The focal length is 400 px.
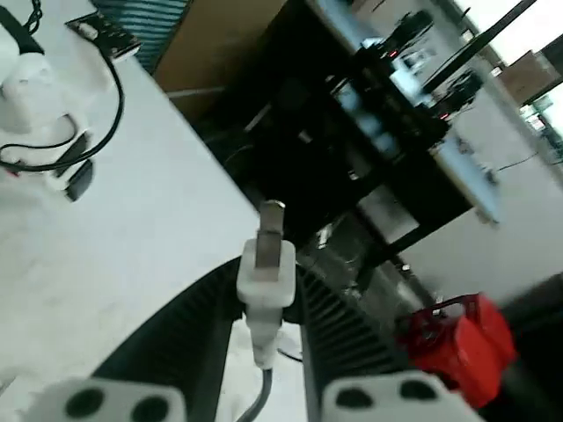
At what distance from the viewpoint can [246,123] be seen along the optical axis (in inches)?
71.67

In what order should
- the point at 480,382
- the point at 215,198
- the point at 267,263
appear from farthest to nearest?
the point at 480,382, the point at 215,198, the point at 267,263

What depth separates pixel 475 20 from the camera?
5.559 ft

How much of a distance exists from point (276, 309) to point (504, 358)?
161.5cm

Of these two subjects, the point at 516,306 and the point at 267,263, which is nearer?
the point at 267,263

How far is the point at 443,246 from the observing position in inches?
86.58

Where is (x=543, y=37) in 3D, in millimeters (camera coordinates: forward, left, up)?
(1674, -1073, 736)

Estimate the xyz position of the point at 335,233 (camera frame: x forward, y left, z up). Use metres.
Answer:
(1.769, -0.206, -0.099)

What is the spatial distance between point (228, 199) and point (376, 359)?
0.399 metres

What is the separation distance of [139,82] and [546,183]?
1.939m

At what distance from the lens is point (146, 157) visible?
1.415 ft

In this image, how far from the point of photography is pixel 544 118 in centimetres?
175.9

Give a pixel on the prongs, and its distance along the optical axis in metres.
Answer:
[271,219], 0.110 metres

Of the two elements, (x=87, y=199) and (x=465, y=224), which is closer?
(x=87, y=199)

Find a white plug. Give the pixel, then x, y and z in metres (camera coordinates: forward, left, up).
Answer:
(266, 291), at (0.107, 0.006, -0.022)

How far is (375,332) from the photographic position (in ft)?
0.308

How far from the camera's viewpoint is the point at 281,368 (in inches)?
15.61

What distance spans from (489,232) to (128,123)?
2.033 metres

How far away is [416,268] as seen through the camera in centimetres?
207.0
